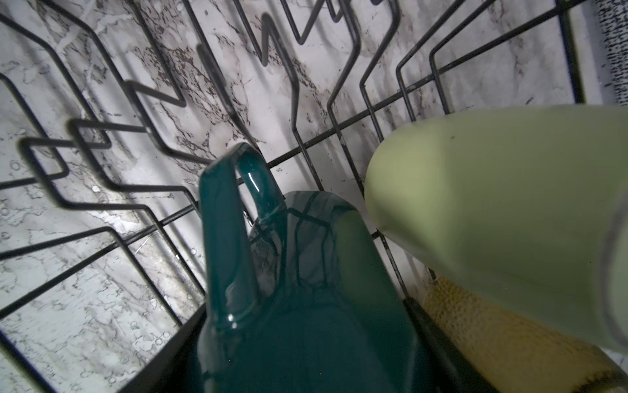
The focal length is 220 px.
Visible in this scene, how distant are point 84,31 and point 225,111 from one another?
3.69 inches

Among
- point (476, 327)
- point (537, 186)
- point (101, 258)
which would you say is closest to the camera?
point (537, 186)

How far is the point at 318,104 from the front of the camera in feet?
0.533

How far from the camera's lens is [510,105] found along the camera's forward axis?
0.183m

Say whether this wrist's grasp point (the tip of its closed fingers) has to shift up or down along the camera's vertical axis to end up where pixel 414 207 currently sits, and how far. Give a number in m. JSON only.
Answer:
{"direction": "up", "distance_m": 0.043}

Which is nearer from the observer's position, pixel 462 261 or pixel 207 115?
pixel 462 261

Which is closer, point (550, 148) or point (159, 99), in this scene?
point (550, 148)

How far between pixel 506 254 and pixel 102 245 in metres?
0.229

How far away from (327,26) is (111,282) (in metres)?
0.237

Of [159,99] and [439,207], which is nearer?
[439,207]

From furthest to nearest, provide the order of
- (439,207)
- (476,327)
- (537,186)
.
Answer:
(476,327), (439,207), (537,186)

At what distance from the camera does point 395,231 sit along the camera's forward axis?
0.391 feet

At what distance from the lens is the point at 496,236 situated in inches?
2.70

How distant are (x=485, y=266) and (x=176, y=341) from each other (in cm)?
9.9

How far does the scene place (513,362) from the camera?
11.6 cm

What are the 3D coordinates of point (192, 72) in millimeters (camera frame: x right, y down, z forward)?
(-76, -73, 149)

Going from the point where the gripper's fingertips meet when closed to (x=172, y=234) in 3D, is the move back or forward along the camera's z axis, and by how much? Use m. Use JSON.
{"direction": "forward", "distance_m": 0.070}

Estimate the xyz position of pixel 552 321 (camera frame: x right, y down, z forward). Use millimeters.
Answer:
(74, 37, 65)

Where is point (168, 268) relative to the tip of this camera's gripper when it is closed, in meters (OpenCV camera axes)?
(-0.103, 0.007, 0.074)

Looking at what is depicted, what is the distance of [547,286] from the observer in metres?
0.060

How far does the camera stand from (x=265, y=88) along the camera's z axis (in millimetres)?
156

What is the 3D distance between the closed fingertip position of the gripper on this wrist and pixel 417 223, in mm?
63

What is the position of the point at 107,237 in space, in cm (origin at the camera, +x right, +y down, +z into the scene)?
(-14.3, 3.3, 15.9)

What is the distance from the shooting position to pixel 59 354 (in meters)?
0.168

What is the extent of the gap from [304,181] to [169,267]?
0.395 ft

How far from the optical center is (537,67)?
181 millimetres
